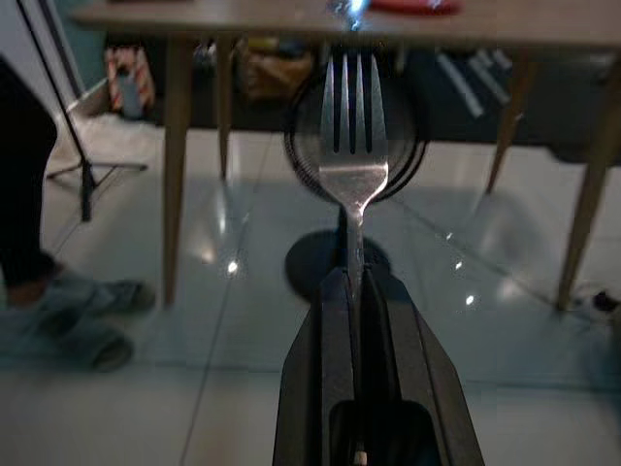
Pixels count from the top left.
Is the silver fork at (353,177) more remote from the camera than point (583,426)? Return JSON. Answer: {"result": false}
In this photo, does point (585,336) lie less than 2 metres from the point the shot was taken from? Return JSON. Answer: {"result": true}
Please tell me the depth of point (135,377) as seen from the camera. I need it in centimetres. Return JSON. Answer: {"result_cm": 86.3}
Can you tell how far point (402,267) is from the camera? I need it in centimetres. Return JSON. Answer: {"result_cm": 115.9}
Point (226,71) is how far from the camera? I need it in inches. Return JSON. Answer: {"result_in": 46.7}
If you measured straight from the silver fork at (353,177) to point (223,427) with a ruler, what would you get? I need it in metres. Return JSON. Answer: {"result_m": 0.818}
